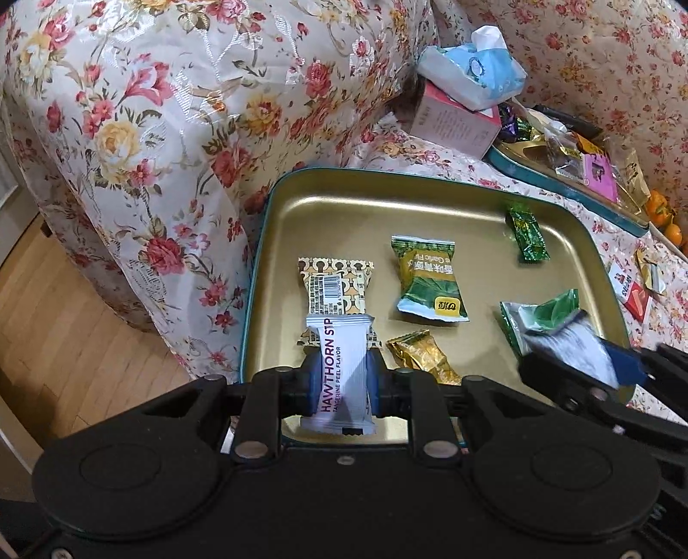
Seen from the camera, the surface at column 375, row 195 lies at a depth of 0.272 m.
The surface at column 375, row 195 and the surface at column 144, row 64 sit about 0.210 m from each other.
The distance from the camera to the surface at column 279, row 364 is 0.191 m.
Relative to the camera, the surface at column 118, row 339 sits at a depth of 0.738 m.
The camera is separated from the surface at column 144, row 64 by 0.102 m.
The vector from the surface at column 279, row 364 to the surface at column 118, row 339 has a length of 0.832 m.
